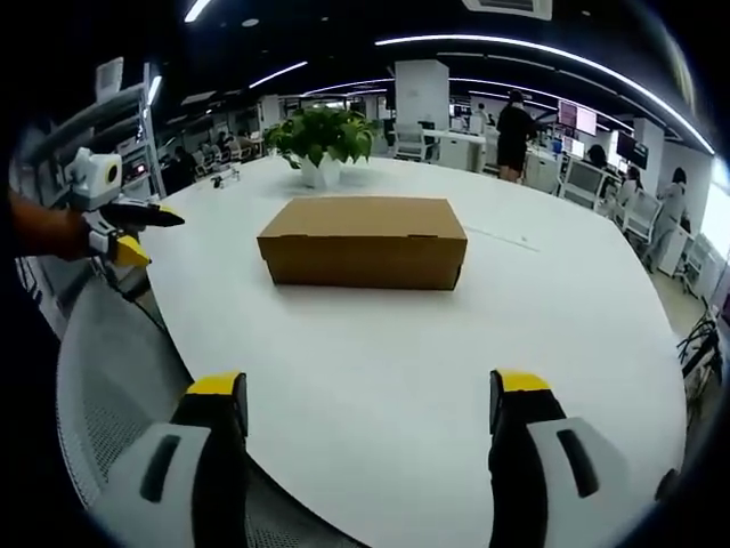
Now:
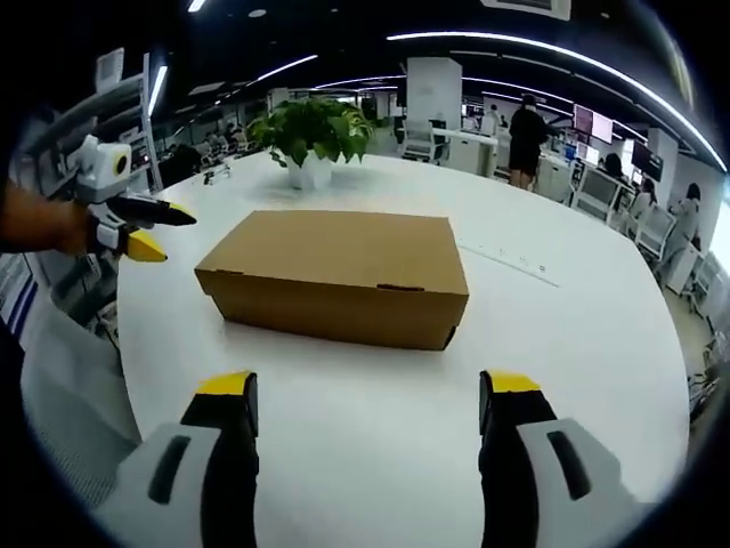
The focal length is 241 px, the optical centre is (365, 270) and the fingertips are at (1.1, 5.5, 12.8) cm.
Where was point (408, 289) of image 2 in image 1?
[427, 238]
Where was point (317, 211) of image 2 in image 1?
[349, 198]
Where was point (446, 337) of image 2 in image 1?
[454, 278]
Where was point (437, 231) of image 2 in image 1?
[441, 207]
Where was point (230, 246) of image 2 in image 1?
[282, 220]
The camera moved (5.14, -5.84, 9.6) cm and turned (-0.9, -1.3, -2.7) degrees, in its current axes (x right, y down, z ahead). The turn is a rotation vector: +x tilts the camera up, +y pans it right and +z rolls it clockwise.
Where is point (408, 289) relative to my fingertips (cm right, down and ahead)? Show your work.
Match in image 1: (427, 238)
Lens distortion: small
With the camera's turn undone = (427, 238) rotated by (0.9, 1.3, 2.7) degrees = (435, 237)
Shift in y = 237 - 289 = -52 px
Pixels from centre = 237 - 270 = -33 px
Depth = (focal length * move down - pixels from centre * move ahead) / shift = (241 * (-5.84) - (-33) * 9.6) / (-52) = (-1407.44 - (-316.8)) / (-52) = -1090.64 / (-52) = 21.0 cm
Right of the camera = (x - centre x) * depth / focal length = (408 - 365) * 21.0 / 241 = 3.7 cm
Down from the camera = (y - centre y) * depth / focal length = (289 - 270) * 21.0 / 241 = 1.7 cm
Offset = (right, down, depth) - fingertips = (3.7, 1.7, 21.0) - (1.1, 5.5, 12.8) = (2.6, -3.8, 8.2) cm
Would closing now pinch that exact spot? no
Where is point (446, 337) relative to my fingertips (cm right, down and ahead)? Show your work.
Match in image 1: (454, 278)
Lens distortion: too large to triangulate
Estimated depth ~ 23.4 cm
Right of the camera ~ 8.4 cm
Down from the camera ~ 7.0 cm
Offset = (right, down, depth) - fingertips = (8.4, 7.0, 23.4) - (1.1, 5.5, 12.8) = (7.3, 1.5, 10.6) cm
Would closing now pinch that exact spot? no
